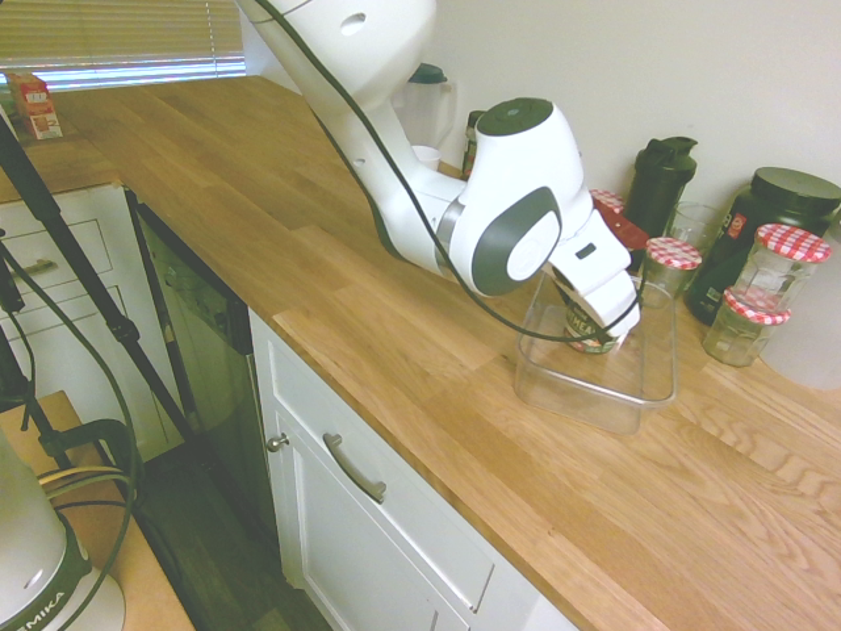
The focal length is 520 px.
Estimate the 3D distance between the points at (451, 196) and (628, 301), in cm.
21.5
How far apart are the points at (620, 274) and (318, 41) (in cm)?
36.5
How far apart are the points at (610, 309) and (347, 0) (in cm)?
37.9
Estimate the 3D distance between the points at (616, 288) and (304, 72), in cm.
35.9
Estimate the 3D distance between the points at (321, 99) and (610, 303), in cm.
34.2
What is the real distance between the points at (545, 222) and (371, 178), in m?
0.164
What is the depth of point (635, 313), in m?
0.543
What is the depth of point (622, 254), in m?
0.506
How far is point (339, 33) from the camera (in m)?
0.288
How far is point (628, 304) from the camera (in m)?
0.531
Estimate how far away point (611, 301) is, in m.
0.523
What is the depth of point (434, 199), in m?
0.485
